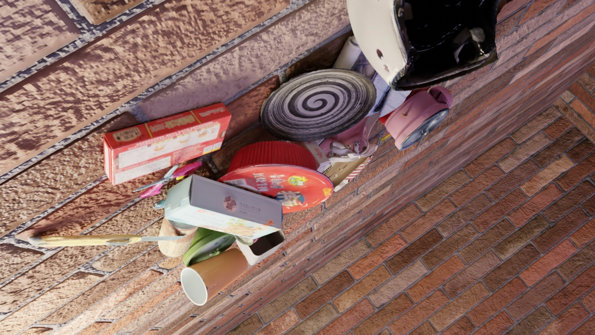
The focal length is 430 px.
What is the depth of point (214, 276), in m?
0.824
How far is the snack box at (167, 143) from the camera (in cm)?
52.8
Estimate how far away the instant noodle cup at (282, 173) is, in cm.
69.6
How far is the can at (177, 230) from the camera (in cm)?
72.7
